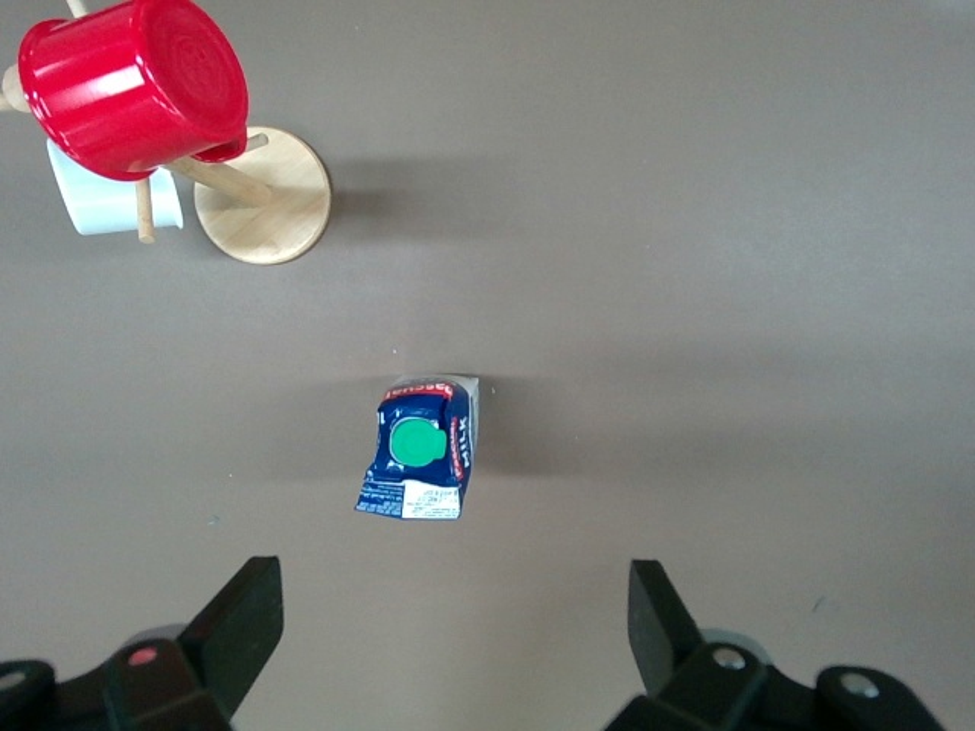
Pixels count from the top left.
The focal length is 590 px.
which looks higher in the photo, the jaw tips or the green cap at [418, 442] the green cap at [418, 442]
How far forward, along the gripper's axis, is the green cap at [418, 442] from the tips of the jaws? about 21.9 centimetres
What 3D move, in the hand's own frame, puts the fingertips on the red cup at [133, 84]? left 14.6 centimetres, then up 17.8 centimetres, then forward 10.5 centimetres
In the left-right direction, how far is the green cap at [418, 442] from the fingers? left 3.8 centimetres
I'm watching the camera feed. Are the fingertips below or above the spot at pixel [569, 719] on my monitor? above
